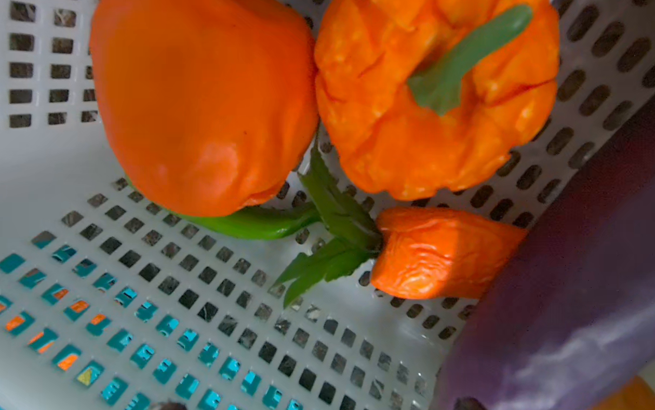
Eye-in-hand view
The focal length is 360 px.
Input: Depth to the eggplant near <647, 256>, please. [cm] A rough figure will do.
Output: Somewhere near 9 cm.
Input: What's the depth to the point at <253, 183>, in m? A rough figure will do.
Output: Its depth is about 0.11 m.
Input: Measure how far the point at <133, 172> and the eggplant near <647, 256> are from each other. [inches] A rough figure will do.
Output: About 6 in.
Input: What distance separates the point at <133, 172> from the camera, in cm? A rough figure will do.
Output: The point at <133, 172> sits about 11 cm away.
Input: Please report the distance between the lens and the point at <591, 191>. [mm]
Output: Maybe 102 mm.
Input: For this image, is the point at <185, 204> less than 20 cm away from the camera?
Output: Yes
